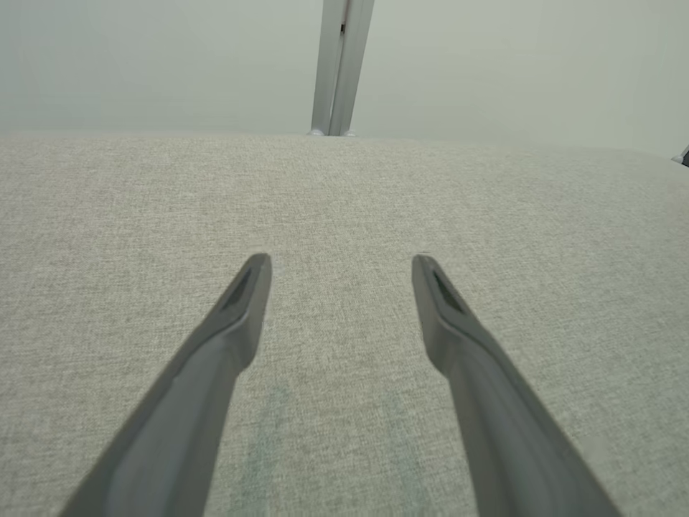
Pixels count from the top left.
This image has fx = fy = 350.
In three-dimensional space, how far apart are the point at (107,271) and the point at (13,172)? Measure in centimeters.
approx. 13.1 centimeters

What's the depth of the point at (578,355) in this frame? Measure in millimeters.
approx. 186 millimeters

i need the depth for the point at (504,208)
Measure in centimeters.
approx. 27.8 centimeters

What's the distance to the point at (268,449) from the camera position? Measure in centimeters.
approx. 13.0 centimeters

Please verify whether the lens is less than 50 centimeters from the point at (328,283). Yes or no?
yes

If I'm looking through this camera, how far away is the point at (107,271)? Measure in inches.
approx. 6.8 inches

